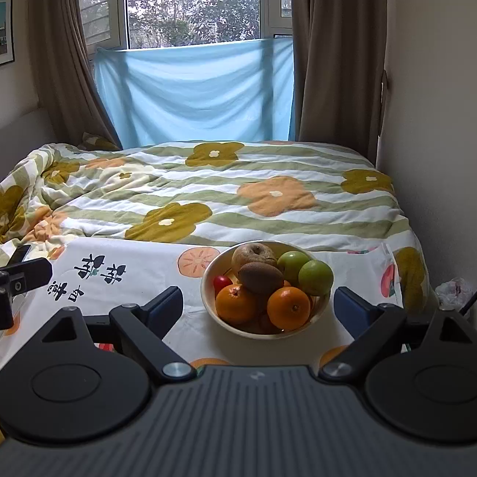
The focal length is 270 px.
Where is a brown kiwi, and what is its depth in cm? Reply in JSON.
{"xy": [259, 277], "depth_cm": 37.1}
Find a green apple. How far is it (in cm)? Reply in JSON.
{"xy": [316, 277], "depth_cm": 38.4}
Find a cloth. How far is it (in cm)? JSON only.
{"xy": [339, 37], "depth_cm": 113.4}
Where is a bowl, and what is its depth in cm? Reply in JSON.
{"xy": [220, 265], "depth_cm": 46.6}
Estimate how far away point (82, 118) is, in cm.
154.2
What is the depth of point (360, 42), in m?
1.15
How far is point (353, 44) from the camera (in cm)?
117.1
